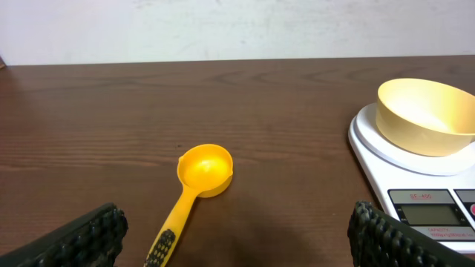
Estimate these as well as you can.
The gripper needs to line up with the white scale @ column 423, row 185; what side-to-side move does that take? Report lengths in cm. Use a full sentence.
The left/right displacement of the white scale @ column 423, row 185 relative to the tool tip is 20.4 cm to the right.
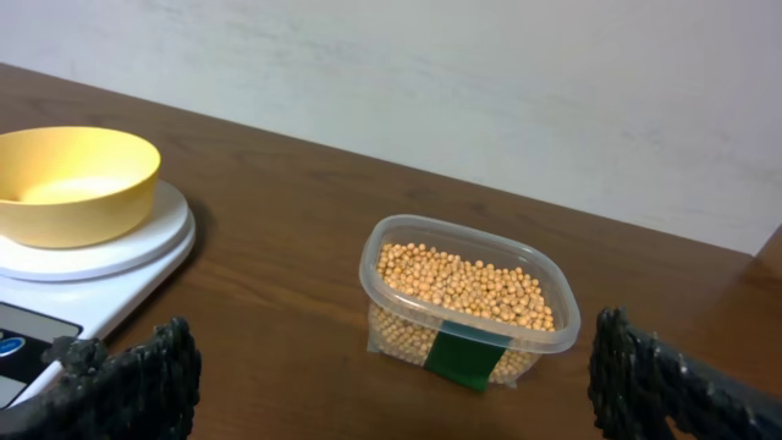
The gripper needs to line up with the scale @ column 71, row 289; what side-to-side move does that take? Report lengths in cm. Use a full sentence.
The left/right displacement of the scale @ column 71, row 289 relative to the tool tip is 21.8 cm to the left.
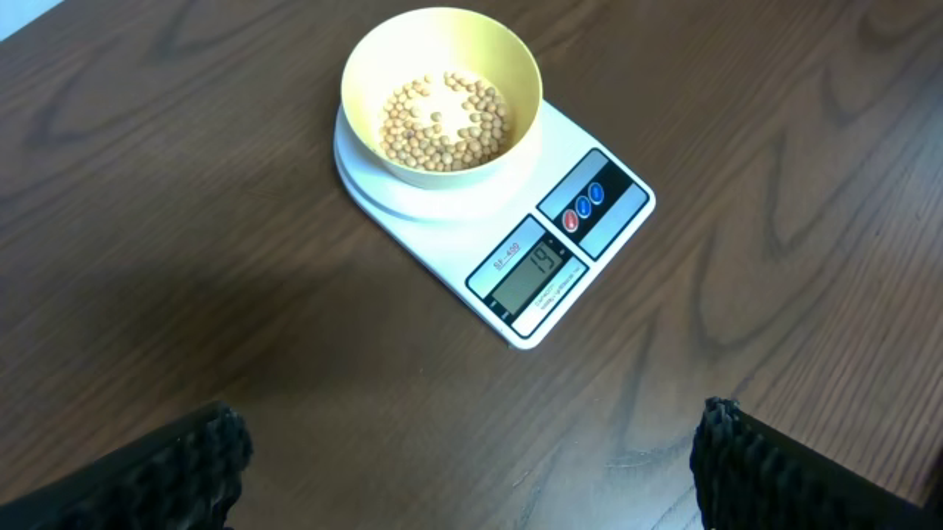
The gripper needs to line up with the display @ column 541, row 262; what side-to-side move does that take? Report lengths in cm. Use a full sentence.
The left/right displacement of the display @ column 541, row 262 relative to the tool tip is 4.5 cm to the right.
